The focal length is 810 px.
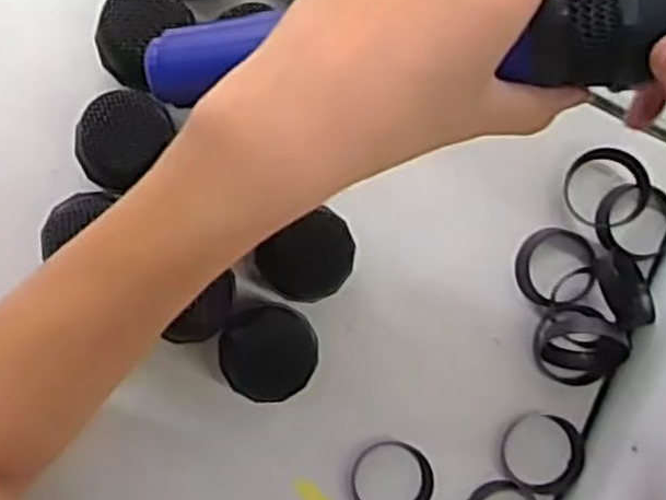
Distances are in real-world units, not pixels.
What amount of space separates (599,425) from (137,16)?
1.046 ft

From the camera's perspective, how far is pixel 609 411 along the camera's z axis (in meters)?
0.445

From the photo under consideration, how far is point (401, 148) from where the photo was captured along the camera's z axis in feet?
0.872

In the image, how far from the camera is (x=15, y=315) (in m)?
0.290

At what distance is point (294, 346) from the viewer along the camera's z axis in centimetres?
39.6

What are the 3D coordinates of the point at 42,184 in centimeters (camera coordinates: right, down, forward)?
(-15.1, -3.4, 41.1)

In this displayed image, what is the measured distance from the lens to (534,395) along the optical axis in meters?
0.457

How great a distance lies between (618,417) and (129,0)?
1.066 ft

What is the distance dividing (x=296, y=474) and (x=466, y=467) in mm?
94

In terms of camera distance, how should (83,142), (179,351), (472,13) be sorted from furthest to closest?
(179,351) > (83,142) > (472,13)

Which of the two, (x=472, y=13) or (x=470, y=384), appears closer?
(x=472, y=13)

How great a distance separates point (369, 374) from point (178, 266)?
194mm

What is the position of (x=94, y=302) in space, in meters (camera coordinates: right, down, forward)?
(-0.085, 0.019, 0.283)

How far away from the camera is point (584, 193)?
461 mm

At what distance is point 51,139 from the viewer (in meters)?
0.410

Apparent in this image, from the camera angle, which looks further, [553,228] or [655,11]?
[553,228]

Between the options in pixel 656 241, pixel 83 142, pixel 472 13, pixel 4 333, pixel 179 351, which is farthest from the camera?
pixel 656 241

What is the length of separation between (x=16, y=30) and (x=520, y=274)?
29.6 cm

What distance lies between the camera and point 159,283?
275 mm

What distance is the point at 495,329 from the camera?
17.88 inches

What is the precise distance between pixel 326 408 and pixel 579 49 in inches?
9.22

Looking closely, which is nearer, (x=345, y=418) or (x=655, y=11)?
(x=655, y=11)

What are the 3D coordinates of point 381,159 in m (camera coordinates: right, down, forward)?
(0.015, -0.029, 0.263)
